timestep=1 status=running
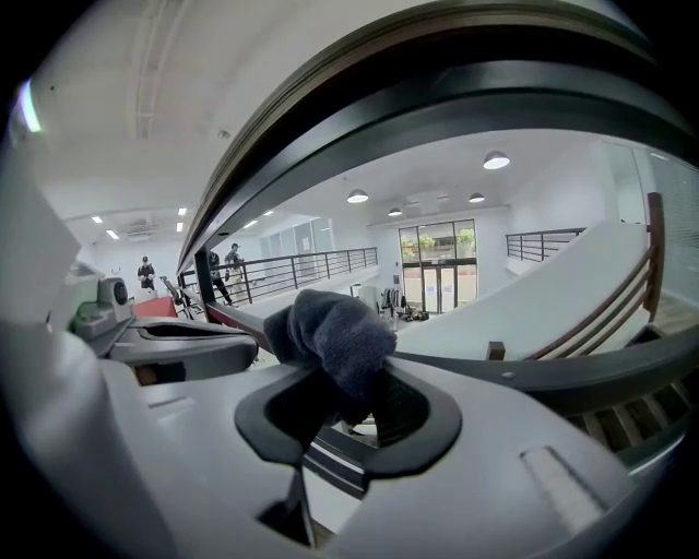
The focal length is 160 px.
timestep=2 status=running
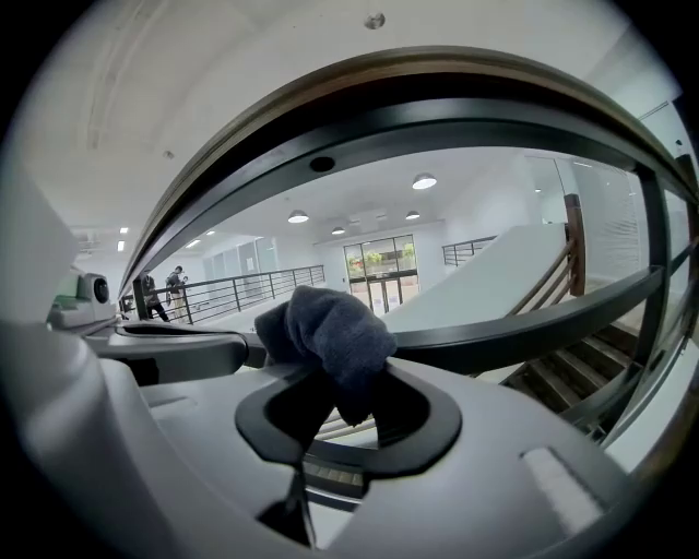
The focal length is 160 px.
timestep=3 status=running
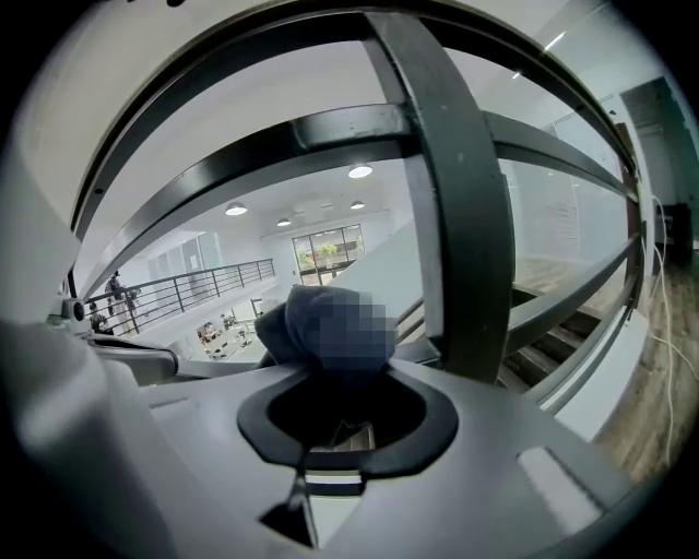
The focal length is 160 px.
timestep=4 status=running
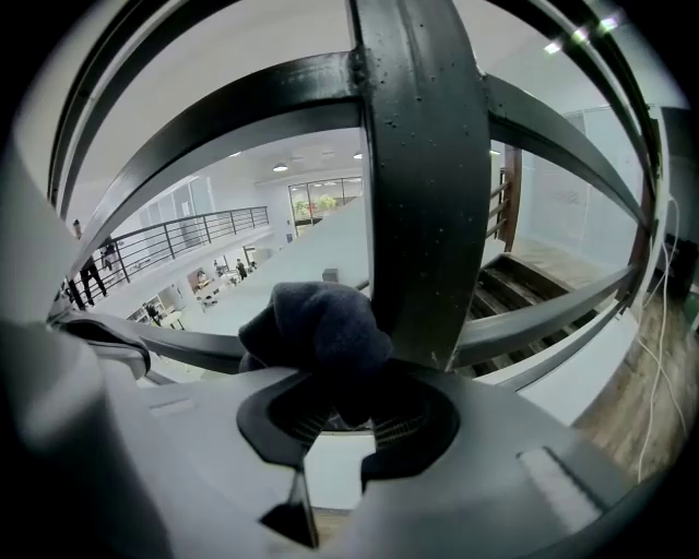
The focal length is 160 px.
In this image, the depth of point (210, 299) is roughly 3.9 m.
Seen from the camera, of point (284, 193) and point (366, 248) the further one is point (284, 193).
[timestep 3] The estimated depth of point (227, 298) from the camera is 4.3 m.
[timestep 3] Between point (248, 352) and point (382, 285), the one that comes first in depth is point (382, 285).
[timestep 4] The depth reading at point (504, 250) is 1.5 m.
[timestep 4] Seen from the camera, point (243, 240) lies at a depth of 5.3 m.
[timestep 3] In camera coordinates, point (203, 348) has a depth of 3.2 m.
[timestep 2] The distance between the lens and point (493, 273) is 1.3 m.
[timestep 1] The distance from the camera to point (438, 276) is 7.5 m.
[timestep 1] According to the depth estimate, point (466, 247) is 6.6 m from the camera.
